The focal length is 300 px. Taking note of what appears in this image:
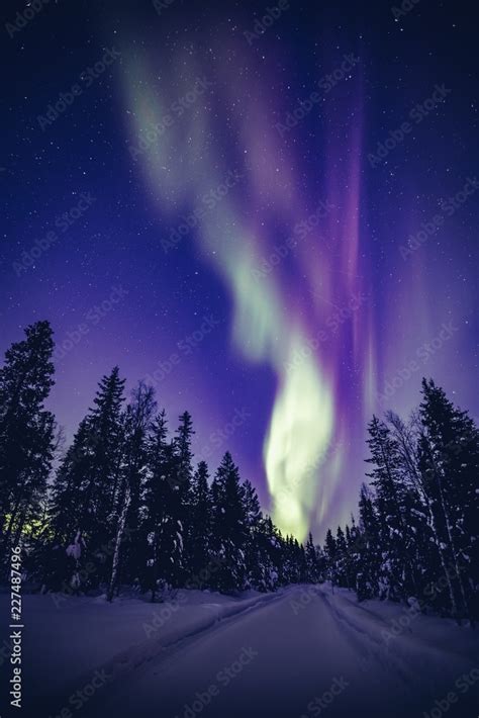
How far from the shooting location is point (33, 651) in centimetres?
621

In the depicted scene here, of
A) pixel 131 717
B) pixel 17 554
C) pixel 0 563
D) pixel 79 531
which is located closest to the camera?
pixel 131 717

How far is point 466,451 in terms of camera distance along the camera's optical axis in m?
17.9

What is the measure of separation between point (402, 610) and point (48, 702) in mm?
21185

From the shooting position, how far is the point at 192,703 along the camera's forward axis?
5309 mm

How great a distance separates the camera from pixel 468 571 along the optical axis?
50.5 feet

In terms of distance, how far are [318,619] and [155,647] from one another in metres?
11.4

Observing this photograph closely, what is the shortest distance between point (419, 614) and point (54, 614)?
18611 millimetres

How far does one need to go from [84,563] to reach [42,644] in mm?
12062

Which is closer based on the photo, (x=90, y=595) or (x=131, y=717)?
(x=131, y=717)

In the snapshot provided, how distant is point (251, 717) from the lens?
4953 mm

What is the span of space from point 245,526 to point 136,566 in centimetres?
1834

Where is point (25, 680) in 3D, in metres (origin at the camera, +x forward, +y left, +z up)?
(5.27, 3.71, -5.58)

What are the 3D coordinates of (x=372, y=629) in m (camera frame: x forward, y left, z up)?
(13.16, -5.77, -11.74)

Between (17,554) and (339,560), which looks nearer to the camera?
(17,554)

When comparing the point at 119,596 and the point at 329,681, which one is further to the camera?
the point at 119,596

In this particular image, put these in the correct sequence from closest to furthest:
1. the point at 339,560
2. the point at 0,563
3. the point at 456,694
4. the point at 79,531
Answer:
the point at 456,694, the point at 79,531, the point at 0,563, the point at 339,560

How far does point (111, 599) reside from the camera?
1452 cm

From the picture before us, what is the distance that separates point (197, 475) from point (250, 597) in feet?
46.1

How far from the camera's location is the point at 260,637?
10.6 m

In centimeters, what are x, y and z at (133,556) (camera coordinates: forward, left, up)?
(1964, 685, -1281)

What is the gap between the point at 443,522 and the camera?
1823 centimetres

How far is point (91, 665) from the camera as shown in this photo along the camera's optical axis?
6.26 m
